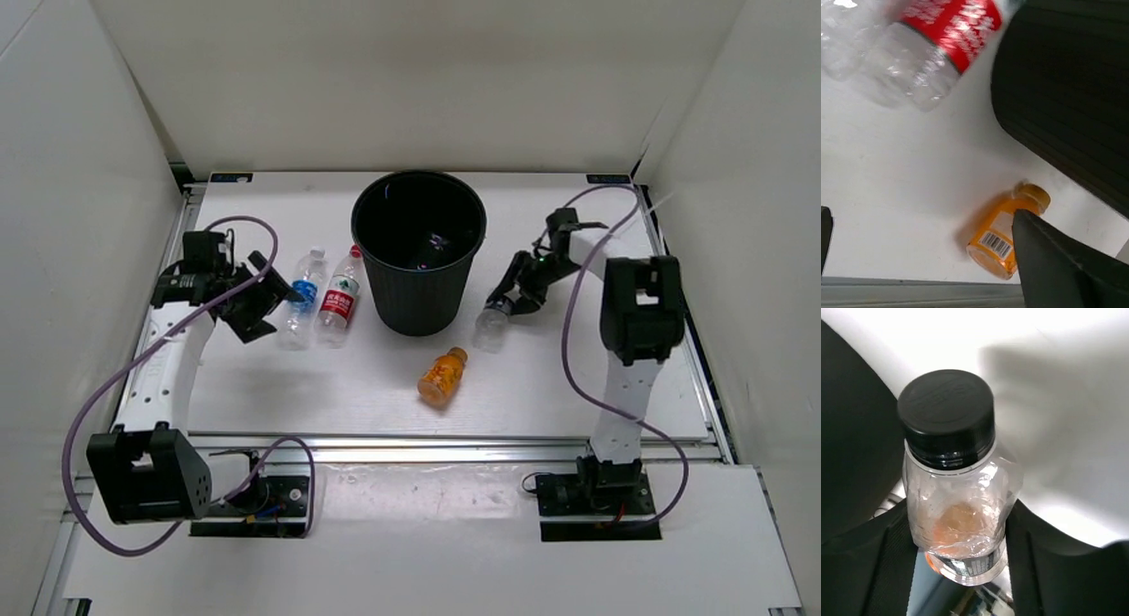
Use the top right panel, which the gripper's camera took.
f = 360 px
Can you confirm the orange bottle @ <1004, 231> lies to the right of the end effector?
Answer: Yes.
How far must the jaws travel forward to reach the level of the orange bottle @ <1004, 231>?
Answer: 0.130 meters.
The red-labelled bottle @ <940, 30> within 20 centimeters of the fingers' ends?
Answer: Yes.
